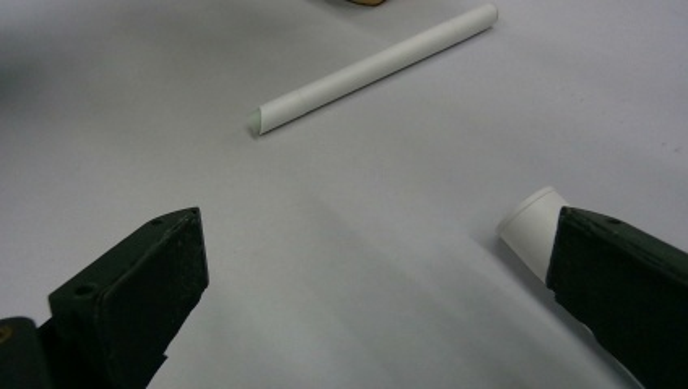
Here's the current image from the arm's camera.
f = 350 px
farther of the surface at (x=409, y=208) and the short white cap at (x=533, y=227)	The surface at (x=409, y=208).
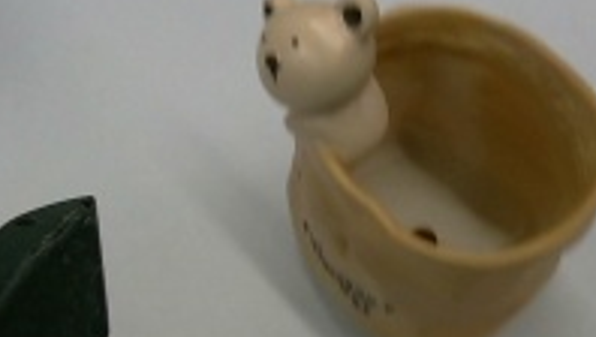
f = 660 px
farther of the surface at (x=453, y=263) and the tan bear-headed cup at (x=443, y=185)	The tan bear-headed cup at (x=443, y=185).
